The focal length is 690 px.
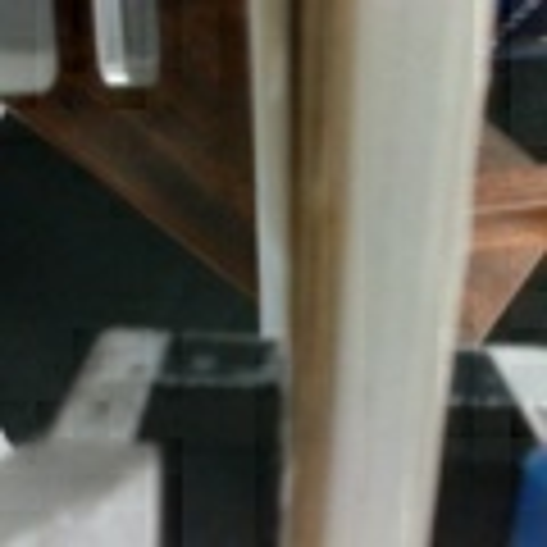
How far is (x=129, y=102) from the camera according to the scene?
357 millimetres

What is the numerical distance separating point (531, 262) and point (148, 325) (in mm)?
364

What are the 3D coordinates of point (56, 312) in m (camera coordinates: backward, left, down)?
(-0.618, 0.213, 0.015)

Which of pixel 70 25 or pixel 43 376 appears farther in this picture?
pixel 43 376

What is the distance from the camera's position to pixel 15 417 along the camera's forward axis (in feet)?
2.070

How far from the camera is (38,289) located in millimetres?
614

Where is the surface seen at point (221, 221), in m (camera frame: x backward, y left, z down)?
(-0.355, 0.038, -0.038)

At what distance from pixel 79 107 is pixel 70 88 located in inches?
0.40

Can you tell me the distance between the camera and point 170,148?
0.356m

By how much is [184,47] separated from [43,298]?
0.335 meters

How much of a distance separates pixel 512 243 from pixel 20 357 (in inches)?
17.87

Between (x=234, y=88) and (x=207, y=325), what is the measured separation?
0.991 ft

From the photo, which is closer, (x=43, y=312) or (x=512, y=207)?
(x=512, y=207)

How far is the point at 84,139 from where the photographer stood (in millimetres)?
358

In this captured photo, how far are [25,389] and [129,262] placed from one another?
154mm

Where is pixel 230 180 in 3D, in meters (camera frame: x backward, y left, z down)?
(-0.355, 0.034, -0.059)

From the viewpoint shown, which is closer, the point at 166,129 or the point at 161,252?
the point at 166,129

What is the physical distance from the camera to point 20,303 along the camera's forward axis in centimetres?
61.6

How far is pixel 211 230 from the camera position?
35.5cm

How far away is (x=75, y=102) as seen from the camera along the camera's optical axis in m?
0.358

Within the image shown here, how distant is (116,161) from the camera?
14.04 inches
